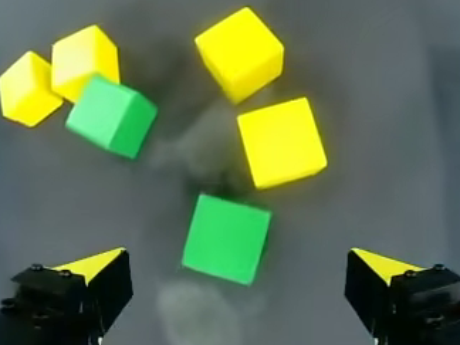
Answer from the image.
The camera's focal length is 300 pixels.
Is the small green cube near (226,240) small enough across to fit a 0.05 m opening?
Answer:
Yep
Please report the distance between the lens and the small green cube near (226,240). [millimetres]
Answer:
109 mm
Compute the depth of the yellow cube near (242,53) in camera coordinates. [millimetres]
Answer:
122 mm
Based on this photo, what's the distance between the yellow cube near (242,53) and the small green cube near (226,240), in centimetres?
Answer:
7.6 cm
